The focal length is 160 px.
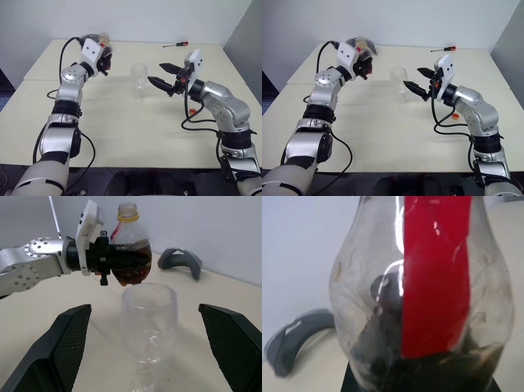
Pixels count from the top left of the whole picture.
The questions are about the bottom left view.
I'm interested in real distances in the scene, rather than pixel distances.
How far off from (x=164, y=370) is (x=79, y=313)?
244 millimetres

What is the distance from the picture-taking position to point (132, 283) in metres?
0.30

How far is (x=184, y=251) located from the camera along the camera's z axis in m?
0.53

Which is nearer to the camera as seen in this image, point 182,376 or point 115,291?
point 182,376

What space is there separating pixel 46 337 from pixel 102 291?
464mm

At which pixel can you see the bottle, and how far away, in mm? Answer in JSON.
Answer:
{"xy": [129, 245], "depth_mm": 254}

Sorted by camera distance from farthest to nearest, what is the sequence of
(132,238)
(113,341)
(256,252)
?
(256,252) → (113,341) → (132,238)

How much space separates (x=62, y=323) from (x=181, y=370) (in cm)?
26.4

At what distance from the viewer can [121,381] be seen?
0.27 metres

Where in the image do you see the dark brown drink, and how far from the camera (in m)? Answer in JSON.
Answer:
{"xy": [135, 274], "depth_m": 0.284}

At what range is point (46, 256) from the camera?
0.25m

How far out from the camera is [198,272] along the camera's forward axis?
0.52 metres

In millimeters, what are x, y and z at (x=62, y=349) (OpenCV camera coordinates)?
(-26, 22, 63)

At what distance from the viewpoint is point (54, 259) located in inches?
10.18

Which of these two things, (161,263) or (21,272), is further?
(161,263)

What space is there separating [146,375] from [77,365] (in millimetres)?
228

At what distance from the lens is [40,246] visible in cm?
26.2

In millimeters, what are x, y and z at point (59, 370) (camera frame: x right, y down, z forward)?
(-26, 29, 61)

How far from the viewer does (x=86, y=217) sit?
21.0cm
